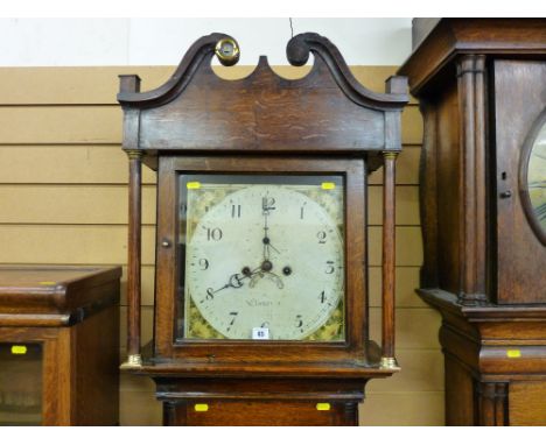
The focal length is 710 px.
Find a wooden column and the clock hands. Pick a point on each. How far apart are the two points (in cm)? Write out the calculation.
Wooden column: at (133, 217), depth ≈ 140.9 cm
Clock hands: at (266, 238), depth ≈ 145.2 cm
Gap across the image ≈ 26.7 cm
Depth gap = 145.2 - 140.9 = 4.3 cm
Total distance = √(gap across the image² + depth gap²) = √(26.7² + 4.3²) = 27.0 cm
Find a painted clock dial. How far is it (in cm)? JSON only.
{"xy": [264, 259], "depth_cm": 145.0}
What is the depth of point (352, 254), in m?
1.423
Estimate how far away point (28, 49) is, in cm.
181.1
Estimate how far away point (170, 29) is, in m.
1.809
